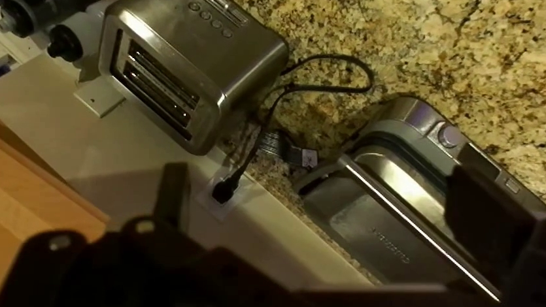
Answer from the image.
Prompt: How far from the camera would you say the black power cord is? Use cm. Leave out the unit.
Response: 88.0

